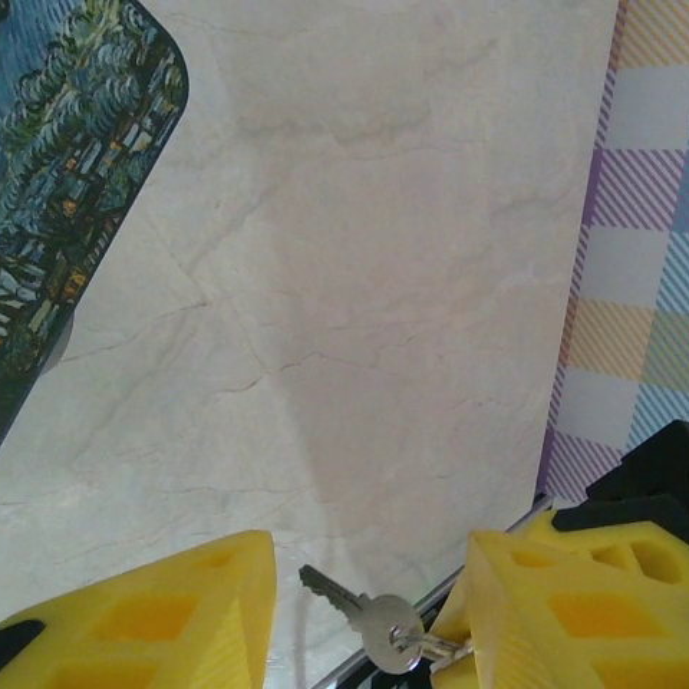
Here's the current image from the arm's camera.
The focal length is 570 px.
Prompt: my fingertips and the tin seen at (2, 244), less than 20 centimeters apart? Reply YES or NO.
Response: YES

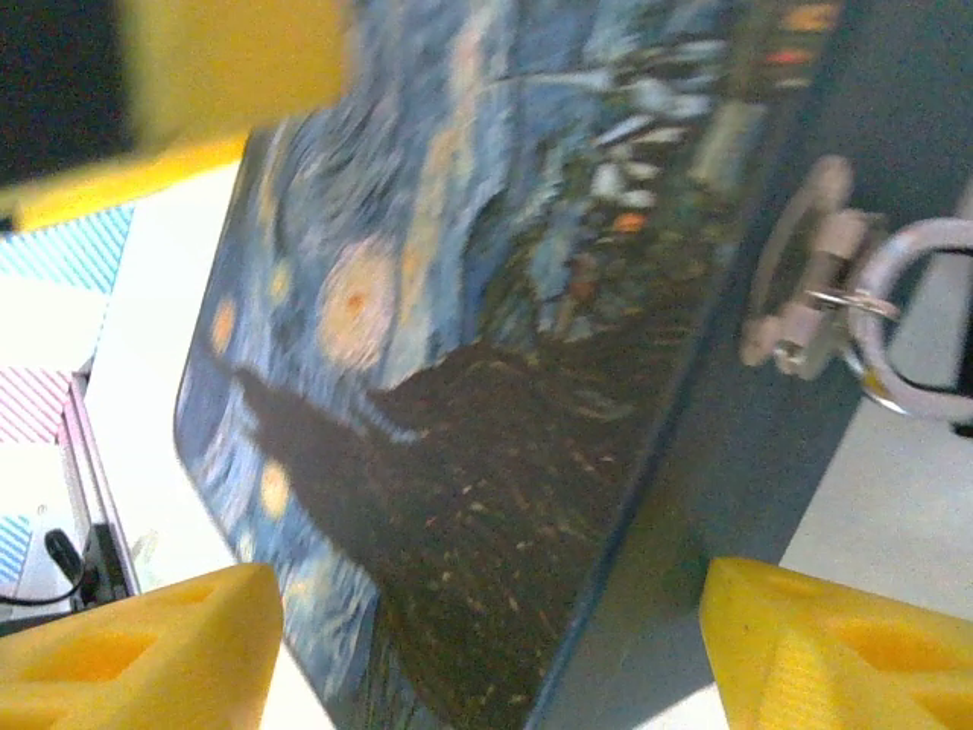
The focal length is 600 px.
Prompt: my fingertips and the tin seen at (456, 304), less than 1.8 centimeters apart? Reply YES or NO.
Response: NO

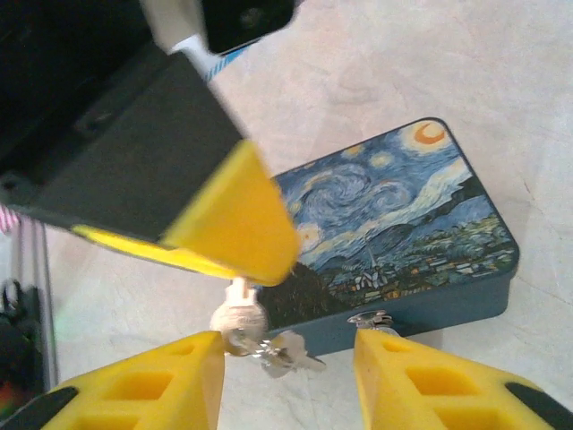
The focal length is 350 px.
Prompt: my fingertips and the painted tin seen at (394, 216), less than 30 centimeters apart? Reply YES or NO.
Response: YES

